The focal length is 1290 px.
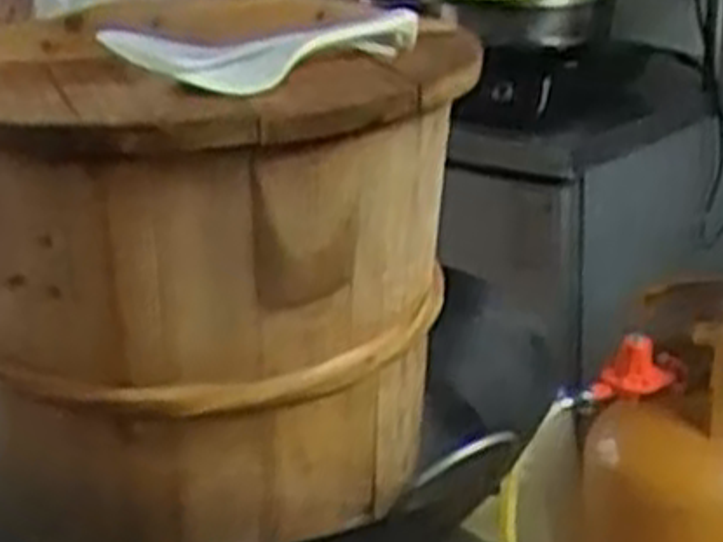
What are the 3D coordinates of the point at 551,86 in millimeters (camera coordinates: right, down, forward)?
(321, -312, 2172)

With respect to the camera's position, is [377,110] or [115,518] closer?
[377,110]

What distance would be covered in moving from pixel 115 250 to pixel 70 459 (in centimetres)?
20.7

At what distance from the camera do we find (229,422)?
2.869 feet

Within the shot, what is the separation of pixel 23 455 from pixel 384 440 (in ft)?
0.869

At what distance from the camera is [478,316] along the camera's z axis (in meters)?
1.192

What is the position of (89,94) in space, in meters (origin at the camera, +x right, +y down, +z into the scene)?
(-0.176, -0.114, 0.837)

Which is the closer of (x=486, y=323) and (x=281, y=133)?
(x=281, y=133)

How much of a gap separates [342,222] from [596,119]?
1.344 metres

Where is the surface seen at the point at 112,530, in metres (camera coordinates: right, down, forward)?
(-0.182, 0.190, 0.948)

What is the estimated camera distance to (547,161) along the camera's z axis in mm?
2030

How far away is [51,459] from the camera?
946mm

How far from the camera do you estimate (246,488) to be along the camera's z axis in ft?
2.986

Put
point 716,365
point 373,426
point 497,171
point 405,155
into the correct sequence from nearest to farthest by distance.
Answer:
point 405,155 < point 373,426 < point 716,365 < point 497,171

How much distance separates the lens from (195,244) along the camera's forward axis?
0.791 meters

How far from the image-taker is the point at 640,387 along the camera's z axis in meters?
1.540

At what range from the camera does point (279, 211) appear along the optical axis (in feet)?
2.682

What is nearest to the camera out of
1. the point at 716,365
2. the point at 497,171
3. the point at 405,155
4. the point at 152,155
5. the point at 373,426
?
the point at 152,155

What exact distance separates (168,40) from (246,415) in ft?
0.867

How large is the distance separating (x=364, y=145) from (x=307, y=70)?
0.525 ft

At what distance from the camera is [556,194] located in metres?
2.041

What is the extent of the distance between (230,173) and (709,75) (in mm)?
2069

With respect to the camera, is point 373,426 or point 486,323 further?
point 486,323
